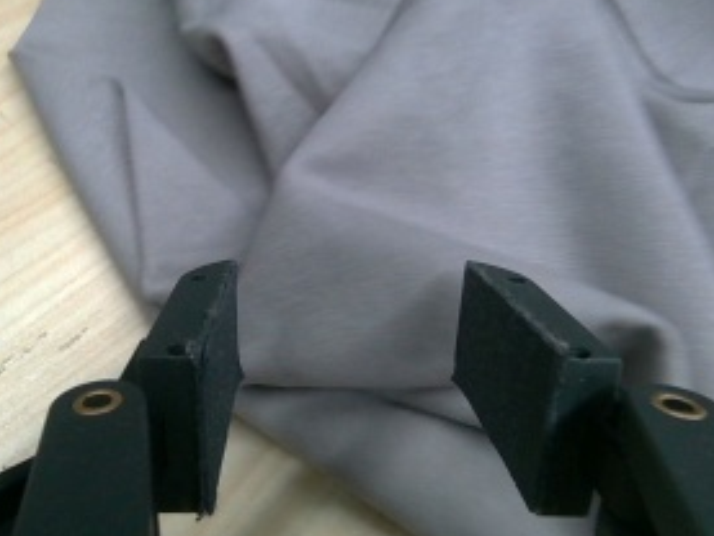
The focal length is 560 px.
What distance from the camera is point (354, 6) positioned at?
0.711 ft

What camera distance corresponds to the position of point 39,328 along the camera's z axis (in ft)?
0.47

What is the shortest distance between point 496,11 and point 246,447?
0.16 metres

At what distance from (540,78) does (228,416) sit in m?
0.16

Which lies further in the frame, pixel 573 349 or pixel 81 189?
pixel 81 189

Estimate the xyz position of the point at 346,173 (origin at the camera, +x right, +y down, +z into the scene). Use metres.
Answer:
(-0.003, -0.027, 0.160)

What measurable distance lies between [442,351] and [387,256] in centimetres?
2.5

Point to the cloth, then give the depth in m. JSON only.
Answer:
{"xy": [529, 124], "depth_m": 0.186}

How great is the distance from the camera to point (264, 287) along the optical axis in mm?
133

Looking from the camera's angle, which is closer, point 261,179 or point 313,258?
point 313,258

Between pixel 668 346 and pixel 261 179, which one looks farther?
pixel 261 179

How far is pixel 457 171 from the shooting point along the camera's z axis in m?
0.17

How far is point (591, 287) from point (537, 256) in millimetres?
17

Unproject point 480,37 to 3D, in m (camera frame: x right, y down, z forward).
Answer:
(0.040, -0.076, 0.188)

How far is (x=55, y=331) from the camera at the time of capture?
0.470 feet

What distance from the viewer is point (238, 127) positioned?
18.6 cm

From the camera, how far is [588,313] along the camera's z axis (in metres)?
0.15

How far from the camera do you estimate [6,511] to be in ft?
0.20
